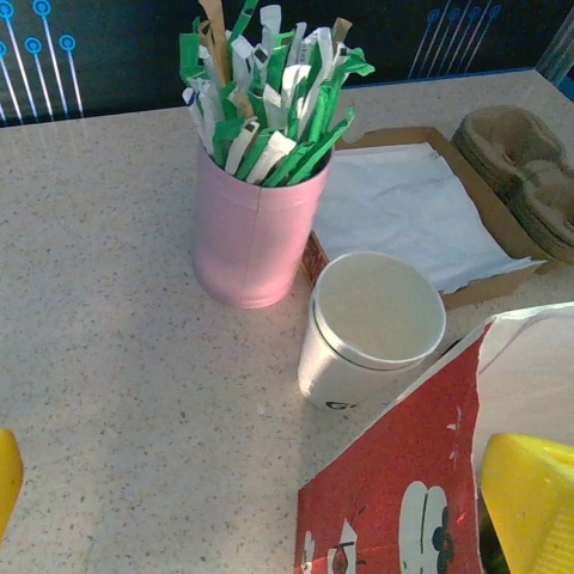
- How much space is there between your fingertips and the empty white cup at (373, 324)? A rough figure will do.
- 0.30m from the fingertips.
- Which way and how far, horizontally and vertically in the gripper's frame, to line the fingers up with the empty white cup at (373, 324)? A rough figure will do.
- Move the gripper 0.10m to the right and 0.12m down.
